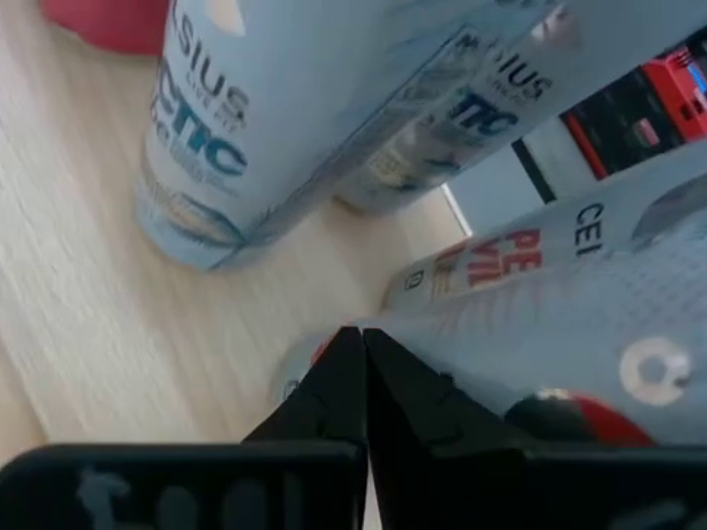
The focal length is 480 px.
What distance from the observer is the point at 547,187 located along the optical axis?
1.705 metres

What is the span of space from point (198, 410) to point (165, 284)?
0.045 meters

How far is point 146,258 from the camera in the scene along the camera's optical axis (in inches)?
6.39

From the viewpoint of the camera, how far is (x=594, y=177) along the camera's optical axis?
1840mm

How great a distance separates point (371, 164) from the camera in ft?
0.593

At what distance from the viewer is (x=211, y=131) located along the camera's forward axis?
0.318 ft

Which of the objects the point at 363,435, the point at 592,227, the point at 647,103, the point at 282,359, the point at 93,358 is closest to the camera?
the point at 363,435

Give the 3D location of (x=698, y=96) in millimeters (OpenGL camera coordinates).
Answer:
(1058, 519, -1550)

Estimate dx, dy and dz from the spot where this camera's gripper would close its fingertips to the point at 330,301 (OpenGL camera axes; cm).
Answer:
(-1.1, 0.5, -8.3)

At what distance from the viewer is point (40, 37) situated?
6.39 inches

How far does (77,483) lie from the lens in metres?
0.033

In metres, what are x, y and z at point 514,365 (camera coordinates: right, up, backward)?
(0.027, -0.017, -0.082)

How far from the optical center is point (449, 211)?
0.235 m

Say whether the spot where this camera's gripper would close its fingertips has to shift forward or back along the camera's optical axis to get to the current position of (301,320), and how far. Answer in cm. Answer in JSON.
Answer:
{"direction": "forward", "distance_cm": 7.5}

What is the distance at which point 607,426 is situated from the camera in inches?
2.84

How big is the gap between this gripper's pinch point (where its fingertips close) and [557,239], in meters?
0.060

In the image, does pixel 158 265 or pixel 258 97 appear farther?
pixel 158 265

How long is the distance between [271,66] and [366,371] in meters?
0.055

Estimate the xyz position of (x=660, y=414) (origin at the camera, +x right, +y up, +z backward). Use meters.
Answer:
(0.042, -0.021, -0.069)

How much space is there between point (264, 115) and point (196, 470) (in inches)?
2.75

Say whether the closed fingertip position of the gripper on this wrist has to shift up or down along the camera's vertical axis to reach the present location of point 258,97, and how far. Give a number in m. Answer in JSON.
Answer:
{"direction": "up", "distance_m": 0.049}

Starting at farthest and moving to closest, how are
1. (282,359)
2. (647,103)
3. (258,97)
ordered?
(647,103), (282,359), (258,97)

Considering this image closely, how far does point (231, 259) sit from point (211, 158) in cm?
5.9

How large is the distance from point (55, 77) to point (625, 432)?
0.194 m

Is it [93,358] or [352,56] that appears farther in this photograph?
[93,358]

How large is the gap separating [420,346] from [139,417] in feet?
0.339

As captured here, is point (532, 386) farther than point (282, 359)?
No
